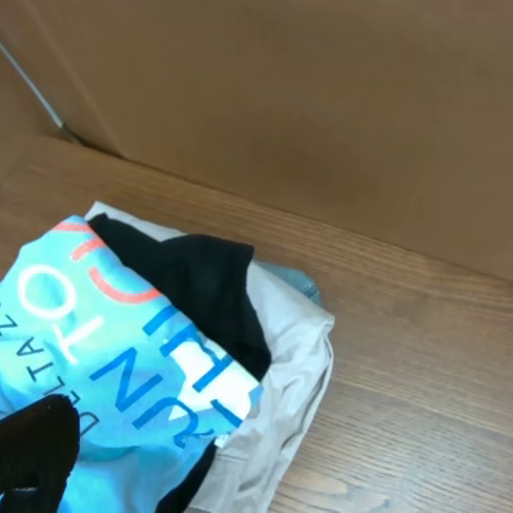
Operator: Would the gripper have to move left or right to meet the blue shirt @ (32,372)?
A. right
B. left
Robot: B
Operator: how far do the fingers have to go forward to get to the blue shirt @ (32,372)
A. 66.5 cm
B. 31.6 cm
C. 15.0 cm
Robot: C
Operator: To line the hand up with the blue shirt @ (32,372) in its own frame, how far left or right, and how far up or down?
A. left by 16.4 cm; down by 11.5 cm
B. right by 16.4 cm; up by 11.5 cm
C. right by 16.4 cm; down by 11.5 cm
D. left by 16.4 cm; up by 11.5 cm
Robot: A
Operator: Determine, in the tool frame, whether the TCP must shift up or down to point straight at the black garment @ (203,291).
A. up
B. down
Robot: B
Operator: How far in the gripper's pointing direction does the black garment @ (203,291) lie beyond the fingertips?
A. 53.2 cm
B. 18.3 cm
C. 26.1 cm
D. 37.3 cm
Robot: C
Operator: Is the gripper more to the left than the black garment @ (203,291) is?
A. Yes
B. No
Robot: B
